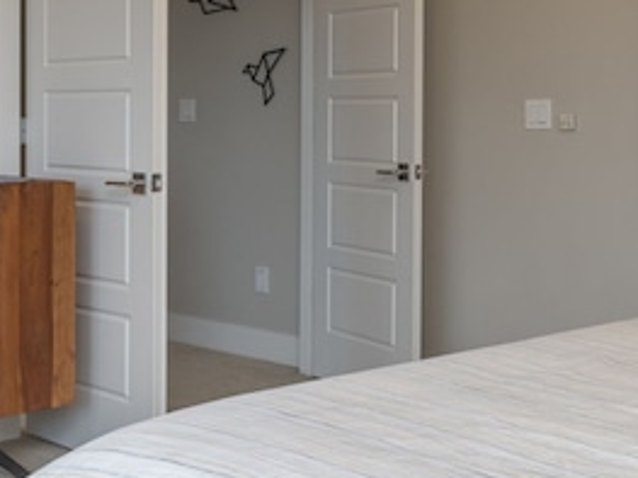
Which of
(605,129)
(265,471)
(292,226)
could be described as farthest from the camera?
(292,226)

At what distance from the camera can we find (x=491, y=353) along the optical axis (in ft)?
6.51

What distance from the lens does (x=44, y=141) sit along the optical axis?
4038mm

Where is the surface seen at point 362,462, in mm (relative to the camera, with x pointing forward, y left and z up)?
(1361, -47, -242)

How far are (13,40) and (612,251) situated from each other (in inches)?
87.1

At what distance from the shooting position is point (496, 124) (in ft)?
15.4

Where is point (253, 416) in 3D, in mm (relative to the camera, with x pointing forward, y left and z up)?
(1557, 83, -222)

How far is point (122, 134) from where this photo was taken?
374 cm

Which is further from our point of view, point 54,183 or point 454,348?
point 454,348

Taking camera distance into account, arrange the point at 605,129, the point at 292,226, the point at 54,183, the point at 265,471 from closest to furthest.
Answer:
the point at 265,471 < the point at 54,183 < the point at 605,129 < the point at 292,226

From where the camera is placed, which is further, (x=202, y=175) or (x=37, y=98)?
(x=202, y=175)

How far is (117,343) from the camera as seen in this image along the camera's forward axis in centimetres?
386

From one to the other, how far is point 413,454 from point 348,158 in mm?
3542

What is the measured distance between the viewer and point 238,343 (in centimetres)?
571

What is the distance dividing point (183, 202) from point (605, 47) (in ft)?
7.84

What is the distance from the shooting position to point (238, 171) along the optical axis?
222 inches

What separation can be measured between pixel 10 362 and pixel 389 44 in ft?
6.32

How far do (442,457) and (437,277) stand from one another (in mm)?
3567

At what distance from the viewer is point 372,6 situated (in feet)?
15.4

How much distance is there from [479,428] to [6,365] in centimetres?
231

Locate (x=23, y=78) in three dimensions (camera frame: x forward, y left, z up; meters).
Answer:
(4.10, 1.01, 0.54)

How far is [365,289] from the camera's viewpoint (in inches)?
190

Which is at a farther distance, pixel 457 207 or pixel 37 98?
pixel 457 207
